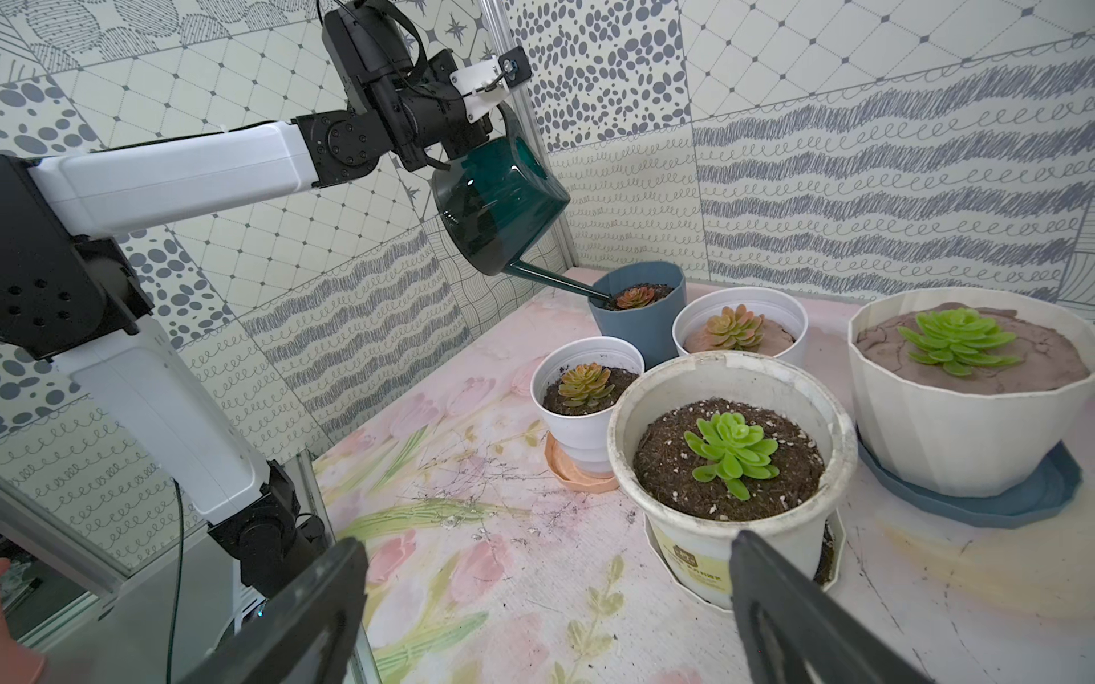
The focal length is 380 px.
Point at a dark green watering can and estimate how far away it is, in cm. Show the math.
Location: (497, 207)
Edges: (471, 265), (569, 197)
Span in the image = √((569 − 471)² + (265 − 197)²) = 119 px
Physical span ≈ 16.7 cm
Distance from the camera = focal length × physical span ÷ span in the image = 380 × 16.7 ÷ 119 = 53.3 cm
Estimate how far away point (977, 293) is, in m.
0.332
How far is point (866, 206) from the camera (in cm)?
51.2
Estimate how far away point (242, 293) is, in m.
0.629
